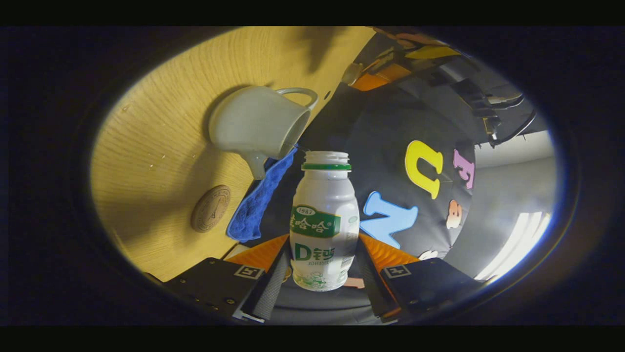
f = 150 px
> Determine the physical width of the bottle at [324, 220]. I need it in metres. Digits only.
0.055
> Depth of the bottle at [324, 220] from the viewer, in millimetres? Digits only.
101
